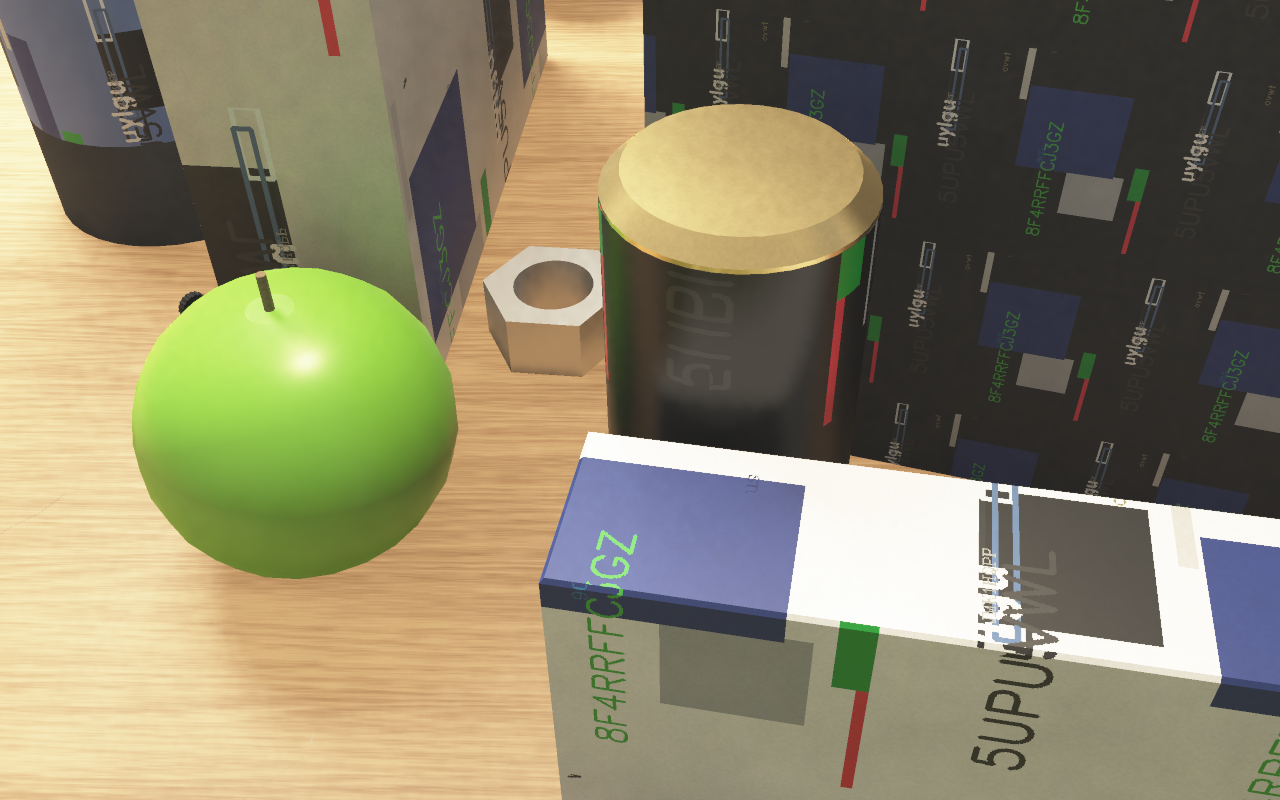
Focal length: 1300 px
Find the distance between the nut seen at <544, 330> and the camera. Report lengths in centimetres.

38.8 centimetres.

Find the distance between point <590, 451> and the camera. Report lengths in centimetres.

24.7 centimetres.

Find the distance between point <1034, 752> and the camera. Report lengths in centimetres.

22.9 centimetres.

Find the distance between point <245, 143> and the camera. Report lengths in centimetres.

33.9 centimetres.

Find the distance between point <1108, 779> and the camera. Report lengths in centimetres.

23.0 centimetres.

